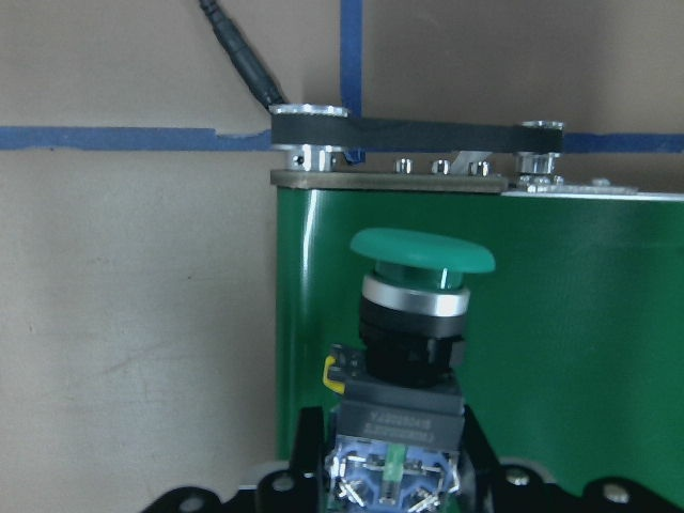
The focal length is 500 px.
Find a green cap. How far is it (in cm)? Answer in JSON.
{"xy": [412, 259], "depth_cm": 13.6}
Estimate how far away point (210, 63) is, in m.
0.22
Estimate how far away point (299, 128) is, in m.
0.16
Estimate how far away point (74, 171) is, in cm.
21.9
